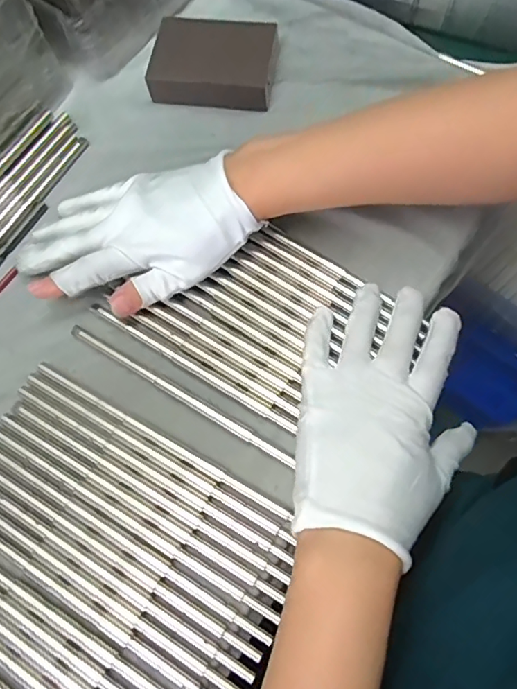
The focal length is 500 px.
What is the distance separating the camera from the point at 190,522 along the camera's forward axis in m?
0.297

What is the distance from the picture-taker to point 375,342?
12.97 inches

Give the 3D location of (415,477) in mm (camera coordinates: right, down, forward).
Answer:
(85, 73, 273)

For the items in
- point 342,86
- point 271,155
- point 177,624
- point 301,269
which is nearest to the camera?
point 177,624

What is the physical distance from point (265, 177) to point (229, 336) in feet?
0.345

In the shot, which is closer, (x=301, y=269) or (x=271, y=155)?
(x=271, y=155)

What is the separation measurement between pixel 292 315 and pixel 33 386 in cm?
17.9

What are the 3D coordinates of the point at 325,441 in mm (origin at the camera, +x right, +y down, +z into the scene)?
(37, 54, 278)

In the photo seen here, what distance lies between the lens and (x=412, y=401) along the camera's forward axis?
0.961 feet

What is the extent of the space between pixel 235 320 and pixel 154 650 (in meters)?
0.200

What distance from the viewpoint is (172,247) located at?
0.322 m

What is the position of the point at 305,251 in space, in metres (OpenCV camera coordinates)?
(0.033, -0.066, 0.355)

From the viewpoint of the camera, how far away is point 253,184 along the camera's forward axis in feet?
1.037

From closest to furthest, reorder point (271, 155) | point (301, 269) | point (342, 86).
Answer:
point (271, 155) < point (301, 269) < point (342, 86)

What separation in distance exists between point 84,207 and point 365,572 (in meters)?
0.300

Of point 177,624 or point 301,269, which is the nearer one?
point 177,624

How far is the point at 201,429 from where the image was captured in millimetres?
321

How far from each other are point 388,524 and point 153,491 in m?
0.140

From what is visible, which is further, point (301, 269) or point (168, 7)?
point (168, 7)

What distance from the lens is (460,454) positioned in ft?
1.036

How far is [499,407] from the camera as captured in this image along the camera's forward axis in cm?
91.9

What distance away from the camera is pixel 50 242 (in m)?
0.351

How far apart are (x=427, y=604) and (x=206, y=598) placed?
0.119 m
